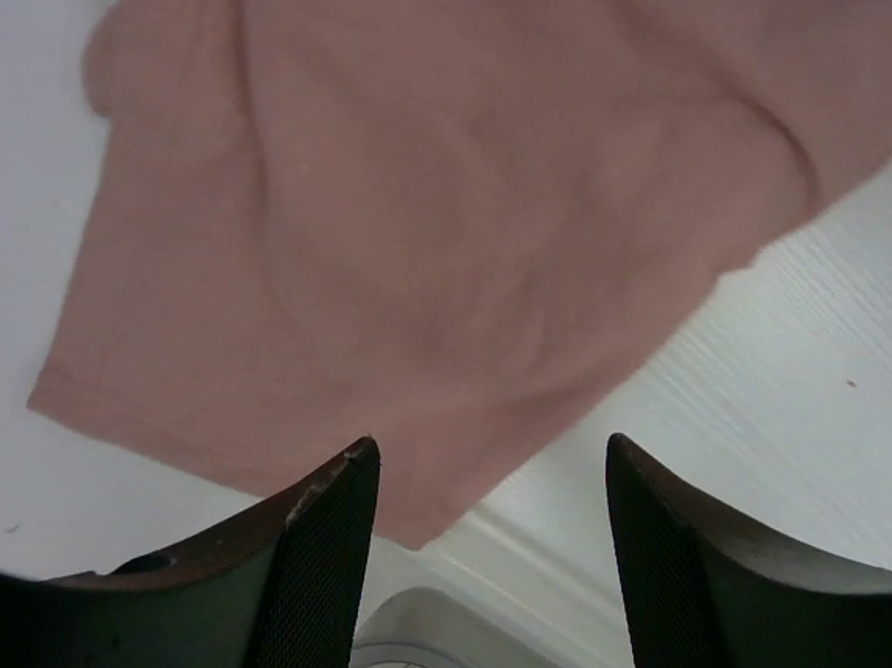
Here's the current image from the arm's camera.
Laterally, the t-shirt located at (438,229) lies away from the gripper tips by 23 mm to the left.
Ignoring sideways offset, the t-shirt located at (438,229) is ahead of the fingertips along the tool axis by 147 mm.
